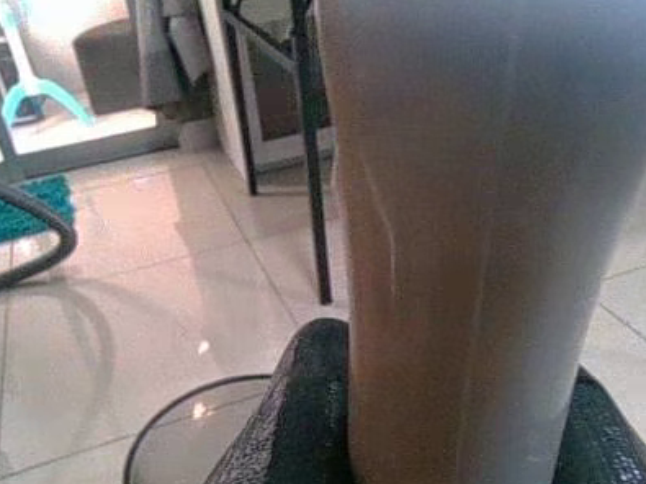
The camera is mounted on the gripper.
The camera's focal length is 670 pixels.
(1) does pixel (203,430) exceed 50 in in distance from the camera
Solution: no
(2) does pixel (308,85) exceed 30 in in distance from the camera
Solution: yes
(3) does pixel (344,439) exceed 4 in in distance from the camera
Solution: no
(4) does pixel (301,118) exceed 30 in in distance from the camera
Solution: yes
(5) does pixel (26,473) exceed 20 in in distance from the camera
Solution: yes
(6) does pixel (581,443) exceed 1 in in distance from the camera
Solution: yes
